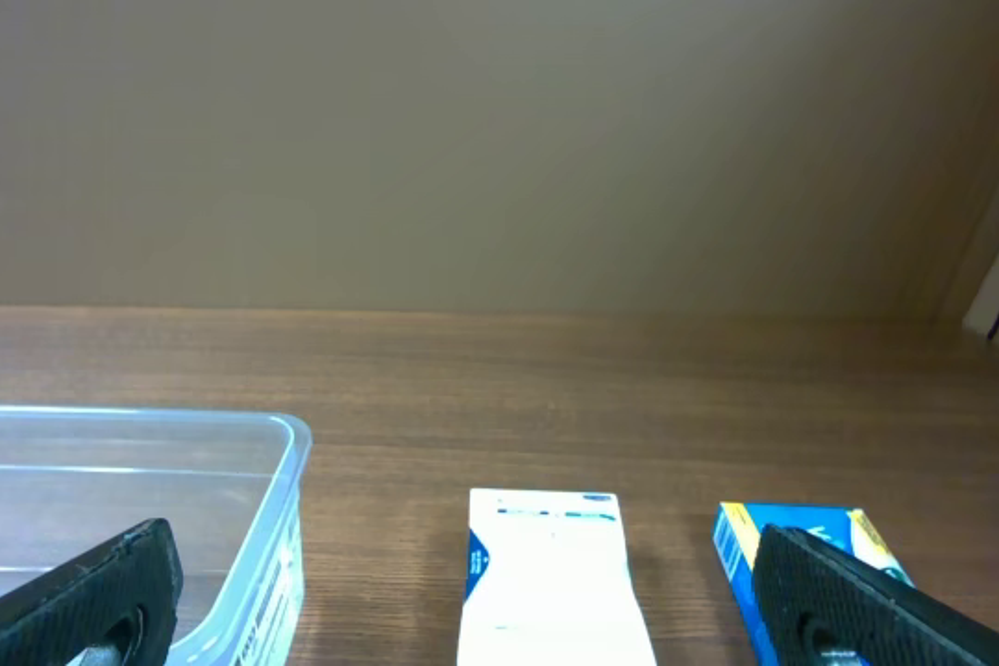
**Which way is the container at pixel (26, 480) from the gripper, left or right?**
Left, judging by the image.

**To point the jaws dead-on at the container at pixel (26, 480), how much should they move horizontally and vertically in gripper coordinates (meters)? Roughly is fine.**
You'd move 0.22 m left and 0.12 m down.

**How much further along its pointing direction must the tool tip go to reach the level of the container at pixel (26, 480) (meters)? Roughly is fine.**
Approximately 0.16 m.

